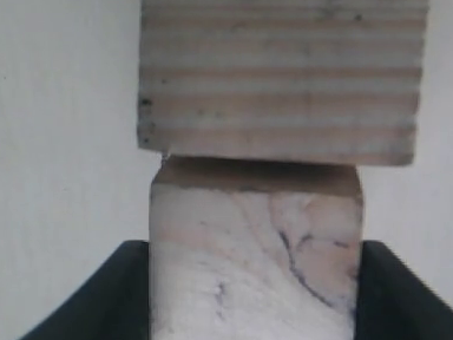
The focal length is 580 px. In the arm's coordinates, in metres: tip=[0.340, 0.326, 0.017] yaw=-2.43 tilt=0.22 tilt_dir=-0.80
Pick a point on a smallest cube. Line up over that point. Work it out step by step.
Smallest cube: pixel (255, 287)
Going straight down, the gripper lands at: (246, 277)
Gap right in the picture ≈ 0.001 m
Gap up in the picture ≈ 0.009 m
Picture right, in the arm's axes = (cos(yaw), sin(yaw)) = (cos(-2.43), sin(-2.43)) = (-0.757, -0.653)
Picture up, in the arm's axes = (-sin(yaw), cos(yaw)) = (0.653, -0.757)
Move = gap right × picture right + gap up × picture up = 0.001 × (-0.757, -0.653) + 0.009 × (0.653, -0.757) = (0.005, -0.007) m
Goal = tip + move = (0.340, 0.326) + (0.005, -0.007) = (0.345, 0.319) m
Length of the move = √(0.005² + (-0.007)²) = 0.009 m
Lined up before the move (within 0.02 m)? 0.009 < 0.02, so yes
